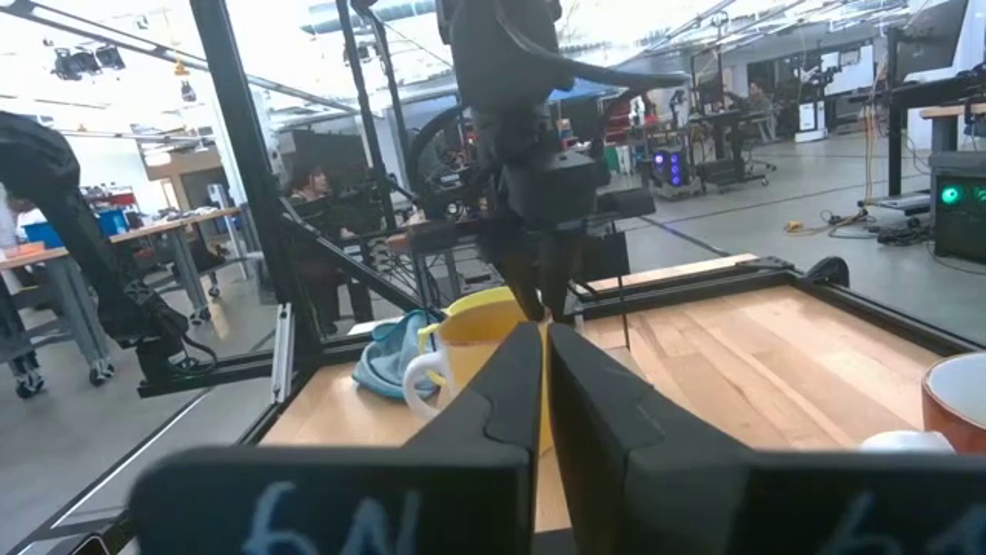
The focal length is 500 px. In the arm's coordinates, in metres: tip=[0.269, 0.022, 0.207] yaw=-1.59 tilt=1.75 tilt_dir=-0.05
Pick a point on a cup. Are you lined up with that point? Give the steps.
Cup: at (952, 387)
Spot straight below the gripper: below the image
Error right in the image ≈ 0.202 m
Error up in the image ≈ 0.130 m
Image right, in the arm's axes = (cos(yaw), sin(yaw)) = (cos(-1.59), sin(-1.59)) = (-0.019, -1.000)
Image up, in the arm's axes = (-sin(yaw), cos(yaw)) = (1.000, -0.019)
Move = error right × image right + error up × image up = 0.202 × (-0.019, -1.000) + 0.130 × (1.000, -0.019) = (0.126, -0.204) m
Target = tip + move = (0.269, 0.022) + (0.126, -0.204) = (0.395, -0.182) m
Distance to move = √(0.126² + (-0.204)²) = 0.240 m
Lined up (within 0.02 m)? 0.240 ≥ 0.02, so no
